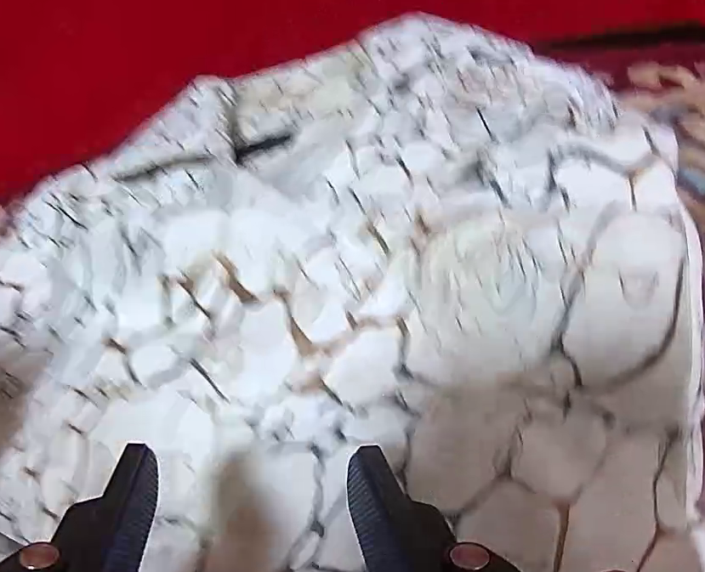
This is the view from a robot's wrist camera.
[request] Of the point at (x=473, y=32) and the point at (x=639, y=451), which one is farther from the camera?
[reply] The point at (x=473, y=32)
[request] What's the z-distance of the point at (x=12, y=426) from the camera?
[reply] Roughly 18.7 cm
[request] need distance the point at (x=96, y=541) to the point at (x=12, y=426)
[reply] Roughly 15.9 cm
[request] Pick the farther one: the point at (x=19, y=571) or the point at (x=134, y=508).
[reply] The point at (x=134, y=508)
[request] Between the point at (x=135, y=68) and the point at (x=96, y=541), what's closest to the camera?
[reply] The point at (x=96, y=541)
[request] how far is it the point at (x=19, y=571) to the point at (x=639, y=451)
[reply] Roughly 14.6 cm
